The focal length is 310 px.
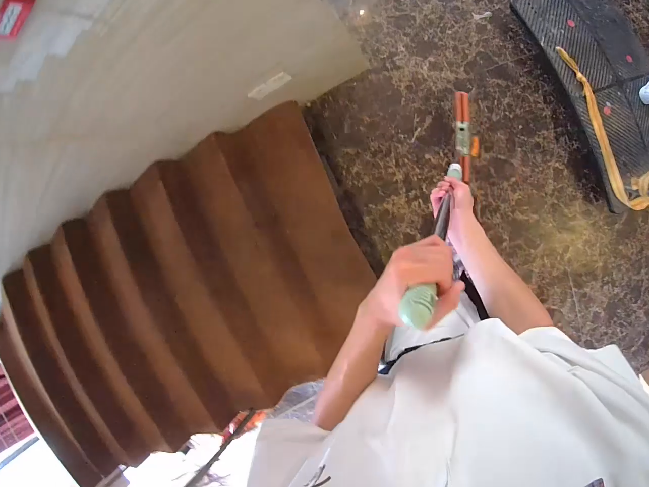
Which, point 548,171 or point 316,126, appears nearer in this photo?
point 548,171

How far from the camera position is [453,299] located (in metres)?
0.306

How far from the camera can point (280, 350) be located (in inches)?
49.92

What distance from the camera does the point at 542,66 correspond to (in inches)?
37.79

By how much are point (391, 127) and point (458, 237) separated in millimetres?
941

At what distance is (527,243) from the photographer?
116.2 centimetres

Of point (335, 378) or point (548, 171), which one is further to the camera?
point (548, 171)

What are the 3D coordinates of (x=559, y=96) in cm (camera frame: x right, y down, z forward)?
(101.3, -67.9, 96.2)

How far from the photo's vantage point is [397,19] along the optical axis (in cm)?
113.9

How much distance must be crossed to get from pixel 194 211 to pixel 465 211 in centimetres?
109.6

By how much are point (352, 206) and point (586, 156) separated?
1.146 m

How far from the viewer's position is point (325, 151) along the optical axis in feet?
4.575

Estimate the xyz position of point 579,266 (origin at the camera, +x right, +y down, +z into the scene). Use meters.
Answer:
(1.170, 0.095, 1.071)

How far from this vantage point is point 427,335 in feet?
1.501

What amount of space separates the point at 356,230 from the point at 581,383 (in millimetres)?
1319

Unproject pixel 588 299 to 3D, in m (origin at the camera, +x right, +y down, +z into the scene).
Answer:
(1.250, 0.260, 1.061)

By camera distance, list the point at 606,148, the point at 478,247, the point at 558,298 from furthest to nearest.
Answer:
1. the point at 558,298
2. the point at 606,148
3. the point at 478,247

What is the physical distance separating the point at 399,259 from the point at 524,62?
1.324 meters

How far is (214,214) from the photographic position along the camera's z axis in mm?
1222

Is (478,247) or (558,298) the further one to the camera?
(558,298)

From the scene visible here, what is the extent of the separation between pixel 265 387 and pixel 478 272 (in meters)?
1.208

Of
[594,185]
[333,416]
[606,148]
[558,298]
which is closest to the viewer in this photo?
[333,416]

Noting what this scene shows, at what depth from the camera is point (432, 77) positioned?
1164 millimetres
